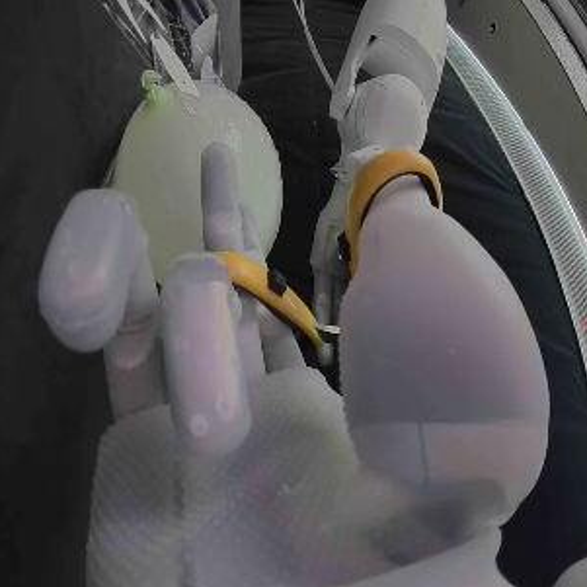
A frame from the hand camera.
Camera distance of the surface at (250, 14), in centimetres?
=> 151.3 cm.
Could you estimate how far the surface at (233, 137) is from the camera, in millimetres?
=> 176 mm.
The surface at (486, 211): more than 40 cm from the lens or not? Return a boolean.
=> True
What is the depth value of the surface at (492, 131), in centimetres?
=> 132.6 cm.
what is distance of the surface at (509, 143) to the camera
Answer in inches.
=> 47.2 in.
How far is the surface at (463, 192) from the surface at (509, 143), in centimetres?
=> 66.2 cm.
